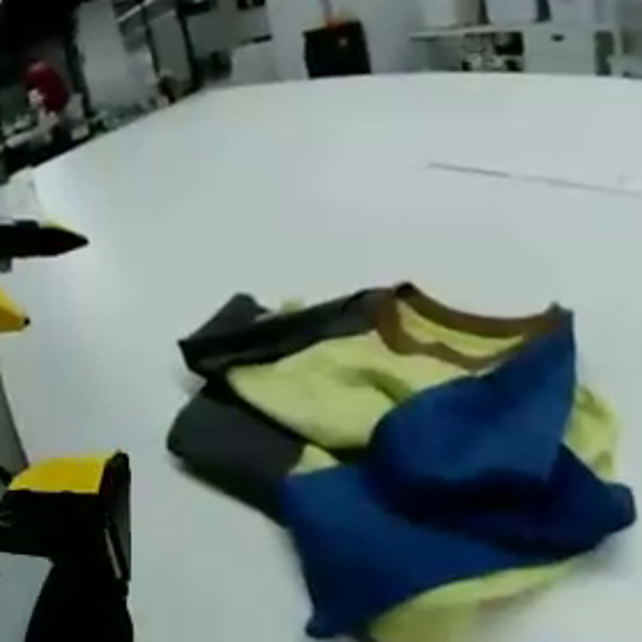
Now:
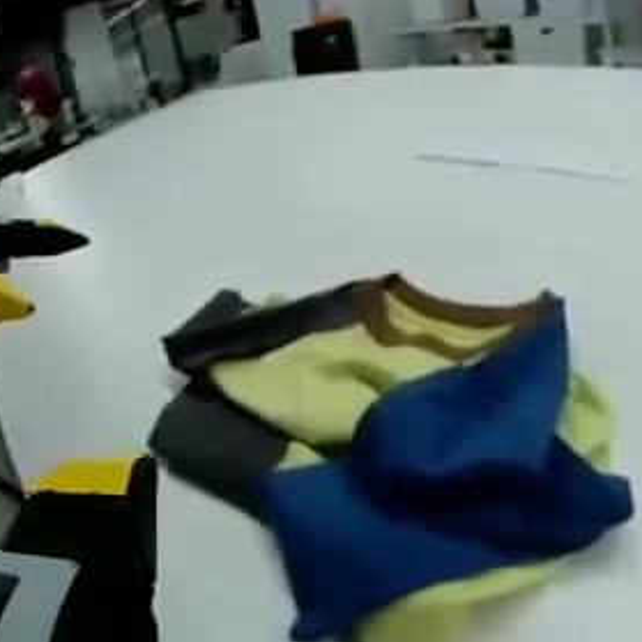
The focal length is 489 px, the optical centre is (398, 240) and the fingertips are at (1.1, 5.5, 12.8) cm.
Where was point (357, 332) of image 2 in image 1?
[371, 339]
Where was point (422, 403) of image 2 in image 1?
[436, 411]
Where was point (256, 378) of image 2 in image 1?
[272, 383]
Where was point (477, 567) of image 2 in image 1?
[486, 568]
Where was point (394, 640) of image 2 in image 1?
[406, 637]
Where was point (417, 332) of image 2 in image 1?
[431, 341]
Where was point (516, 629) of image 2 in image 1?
[523, 627]
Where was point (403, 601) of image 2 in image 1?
[416, 600]
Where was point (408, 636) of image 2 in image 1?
[419, 633]
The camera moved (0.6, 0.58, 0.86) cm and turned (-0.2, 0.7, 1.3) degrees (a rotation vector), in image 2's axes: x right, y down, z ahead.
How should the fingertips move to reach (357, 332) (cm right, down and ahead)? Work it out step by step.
Same point in image 1: (371, 339)
Lens distortion: small
Without the rotation = (371, 339) rotated by (0.2, -0.7, -1.3) degrees = (367, 338)
Disparity in x = 367 - 357 = 10 px
Pixels from centre = 367 - 398 = -31 px
Depth = (focal length · move right - pixels from centre · move ahead) / disparity = (489 · 0.6 - (-31) · 0.86) / 10 = (293.4 - (-26.66)) / 10 = 320.06 / 10 = 32.0 cm
Right of the camera = (x - centre x) · depth / focal length = (357 - 398) · 32.0 / 489 = -2.7 cm
Down from the camera = (y - centre y) · depth / focal length = (332 - 240) · 32.0 / 489 = 6.0 cm
From the fingertips = (right, down, depth) - fingertips = (-2.7, 6.0, 32.0) - (1.1, 5.5, 12.8) = (-3.8, 0.5, 19.2) cm
Between the fingers? no
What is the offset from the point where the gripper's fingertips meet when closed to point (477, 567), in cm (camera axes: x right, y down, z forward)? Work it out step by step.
Same point in image 1: (486, 568)
Lens distortion: too large to triangulate
Depth ≈ 15.4 cm
Right of the camera ≈ 3.0 cm
Down from the camera ≈ 12.4 cm
From the fingertips = (right, down, depth) - fingertips = (3.0, 12.4, 15.4) - (1.1, 5.5, 12.8) = (1.9, 6.9, 2.6) cm
Between the fingers? no
